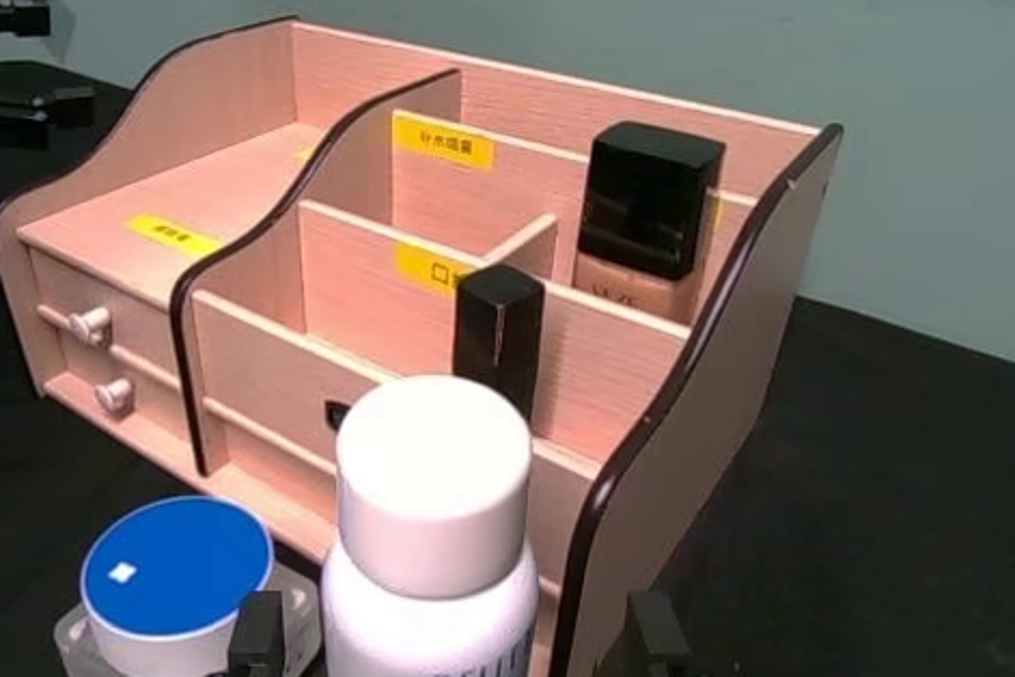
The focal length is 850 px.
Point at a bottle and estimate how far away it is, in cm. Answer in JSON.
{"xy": [432, 581], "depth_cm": 14.8}
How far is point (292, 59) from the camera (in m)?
0.45
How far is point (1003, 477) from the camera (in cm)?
35.2
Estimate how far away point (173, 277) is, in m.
0.32
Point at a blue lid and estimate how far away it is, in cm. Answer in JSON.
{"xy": [173, 565], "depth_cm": 24.0}
